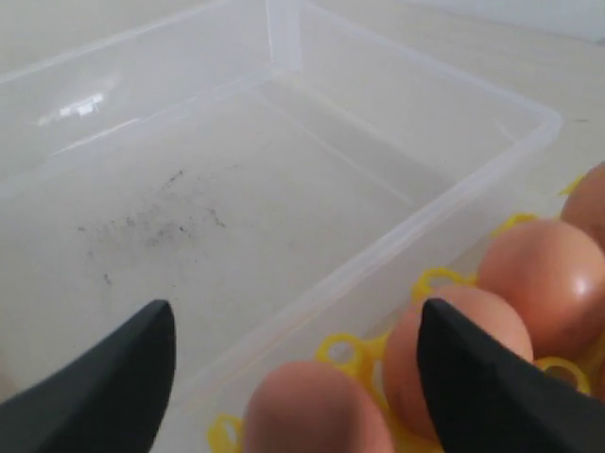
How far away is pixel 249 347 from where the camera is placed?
15.9 centimetres

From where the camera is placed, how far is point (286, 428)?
0.12 metres

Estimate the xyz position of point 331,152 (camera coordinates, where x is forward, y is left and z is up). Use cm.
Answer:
(31.6, -2.1, 3.6)

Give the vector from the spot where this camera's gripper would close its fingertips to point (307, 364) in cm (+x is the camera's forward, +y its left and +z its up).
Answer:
(1.4, -0.3, -1.4)

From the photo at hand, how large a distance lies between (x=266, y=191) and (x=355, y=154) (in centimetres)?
6.7

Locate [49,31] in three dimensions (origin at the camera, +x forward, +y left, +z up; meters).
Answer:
(0.512, 0.272, 0.190)

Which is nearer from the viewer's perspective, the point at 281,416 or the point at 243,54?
the point at 281,416

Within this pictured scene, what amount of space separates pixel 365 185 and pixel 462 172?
2.35 inches

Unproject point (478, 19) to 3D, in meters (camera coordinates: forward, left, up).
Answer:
(0.448, -0.170, 0.178)

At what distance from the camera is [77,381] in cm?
8.0

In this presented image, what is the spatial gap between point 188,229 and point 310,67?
17.5 centimetres

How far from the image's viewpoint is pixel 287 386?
128mm

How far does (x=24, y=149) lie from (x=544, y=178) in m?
0.33

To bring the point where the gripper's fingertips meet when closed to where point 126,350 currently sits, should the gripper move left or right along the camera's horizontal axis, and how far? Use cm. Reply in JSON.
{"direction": "left", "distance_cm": 3.3}

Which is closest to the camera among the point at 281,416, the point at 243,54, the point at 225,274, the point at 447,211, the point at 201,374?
the point at 281,416

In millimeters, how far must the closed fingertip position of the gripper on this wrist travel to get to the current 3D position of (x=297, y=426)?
26

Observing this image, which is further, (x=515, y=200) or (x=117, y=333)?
(x=515, y=200)

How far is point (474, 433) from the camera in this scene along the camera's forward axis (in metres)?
0.09

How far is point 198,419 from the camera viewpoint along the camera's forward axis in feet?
0.55

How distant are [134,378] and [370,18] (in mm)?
452

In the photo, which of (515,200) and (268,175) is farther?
(268,175)

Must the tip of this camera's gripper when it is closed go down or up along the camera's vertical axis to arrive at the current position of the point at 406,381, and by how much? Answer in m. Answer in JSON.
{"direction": "down", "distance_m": 0.021}

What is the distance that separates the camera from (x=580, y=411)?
70 mm

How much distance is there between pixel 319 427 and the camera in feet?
0.40

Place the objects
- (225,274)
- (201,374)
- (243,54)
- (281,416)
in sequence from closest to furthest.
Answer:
(281,416), (201,374), (225,274), (243,54)

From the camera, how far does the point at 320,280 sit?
0.784 ft

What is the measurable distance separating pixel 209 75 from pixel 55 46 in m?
0.22
